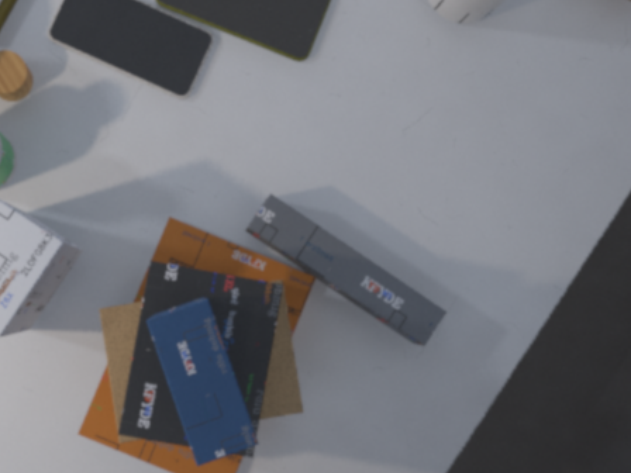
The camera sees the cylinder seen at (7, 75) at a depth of 89.6 centimeters.
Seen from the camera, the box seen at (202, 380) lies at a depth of 62.7 centimeters.
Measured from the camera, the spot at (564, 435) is 108.9 centimeters away.
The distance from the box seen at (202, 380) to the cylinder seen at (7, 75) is 40.9 centimeters.
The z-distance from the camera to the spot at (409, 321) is 92.3 centimeters.
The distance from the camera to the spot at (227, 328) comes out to 81.0 centimeters.
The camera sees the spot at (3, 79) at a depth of 89.5 centimeters.
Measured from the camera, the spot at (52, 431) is 92.4 centimeters away.
